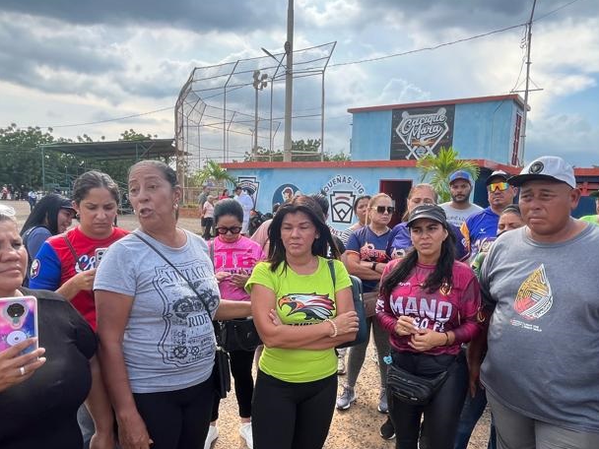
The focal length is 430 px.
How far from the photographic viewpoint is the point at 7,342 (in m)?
1.37

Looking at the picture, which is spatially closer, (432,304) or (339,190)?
(432,304)

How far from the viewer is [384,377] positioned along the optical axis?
3641 millimetres

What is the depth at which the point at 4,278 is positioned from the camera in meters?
1.58

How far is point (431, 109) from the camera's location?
820 inches

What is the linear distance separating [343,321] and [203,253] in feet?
2.75

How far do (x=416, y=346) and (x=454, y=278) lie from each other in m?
0.46

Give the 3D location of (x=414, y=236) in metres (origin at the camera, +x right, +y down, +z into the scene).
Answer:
(0.70, 0.08, 2.54)

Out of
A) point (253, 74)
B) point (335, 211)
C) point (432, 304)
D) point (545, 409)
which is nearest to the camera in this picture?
point (545, 409)

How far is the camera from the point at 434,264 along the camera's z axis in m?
2.57

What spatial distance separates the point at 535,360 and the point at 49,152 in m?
53.9

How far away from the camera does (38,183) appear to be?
164ft

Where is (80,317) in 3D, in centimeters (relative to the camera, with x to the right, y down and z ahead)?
(-91, 40, 184)

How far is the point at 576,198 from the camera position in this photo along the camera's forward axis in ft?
7.17

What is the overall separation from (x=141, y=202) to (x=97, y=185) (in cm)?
95

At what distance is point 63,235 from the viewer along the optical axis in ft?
9.01

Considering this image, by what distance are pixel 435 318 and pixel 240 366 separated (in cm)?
183

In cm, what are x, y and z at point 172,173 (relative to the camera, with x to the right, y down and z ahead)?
(-64, -25, 227)

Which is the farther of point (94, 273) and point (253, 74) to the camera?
point (253, 74)

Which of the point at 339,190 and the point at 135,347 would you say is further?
the point at 339,190

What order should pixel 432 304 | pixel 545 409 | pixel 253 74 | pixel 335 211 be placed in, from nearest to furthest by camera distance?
1. pixel 545 409
2. pixel 432 304
3. pixel 335 211
4. pixel 253 74

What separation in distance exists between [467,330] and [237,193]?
44.4 ft

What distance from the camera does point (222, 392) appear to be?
2.33 m
